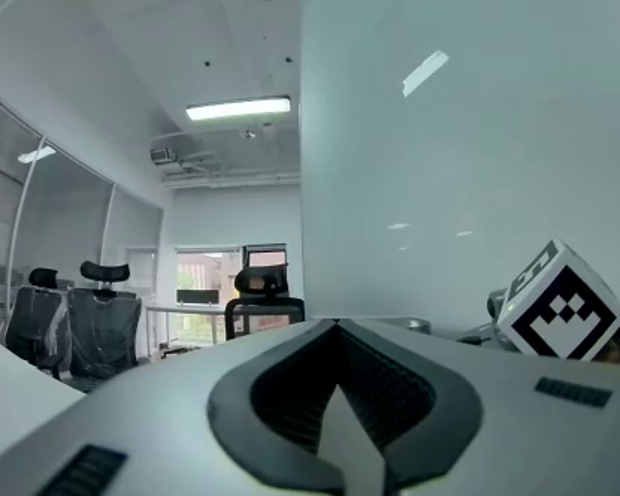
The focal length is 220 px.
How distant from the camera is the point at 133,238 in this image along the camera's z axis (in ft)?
10.356

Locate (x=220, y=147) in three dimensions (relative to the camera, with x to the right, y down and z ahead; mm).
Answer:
(-1794, -1914, 4012)

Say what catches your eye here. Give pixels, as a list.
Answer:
- door [484, 129]

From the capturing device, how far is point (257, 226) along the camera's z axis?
404.7 centimetres

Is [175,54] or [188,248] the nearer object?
[175,54]

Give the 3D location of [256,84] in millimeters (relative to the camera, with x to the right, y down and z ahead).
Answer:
(-818, -2265, 2651)

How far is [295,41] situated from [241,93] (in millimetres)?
1191

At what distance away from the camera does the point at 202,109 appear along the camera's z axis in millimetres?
2133

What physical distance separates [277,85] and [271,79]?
0.419 ft

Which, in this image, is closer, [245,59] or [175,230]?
[245,59]

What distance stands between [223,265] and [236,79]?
3105 millimetres

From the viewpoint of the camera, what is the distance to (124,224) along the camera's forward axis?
2951mm

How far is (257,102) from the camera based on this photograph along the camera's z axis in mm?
2090

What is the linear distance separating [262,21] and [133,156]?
2.770 metres

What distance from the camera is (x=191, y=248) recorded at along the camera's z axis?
4.065 m

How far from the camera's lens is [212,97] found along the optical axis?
2872 millimetres

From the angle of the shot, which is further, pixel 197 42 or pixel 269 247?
pixel 269 247

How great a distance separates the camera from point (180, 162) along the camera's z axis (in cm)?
364.4
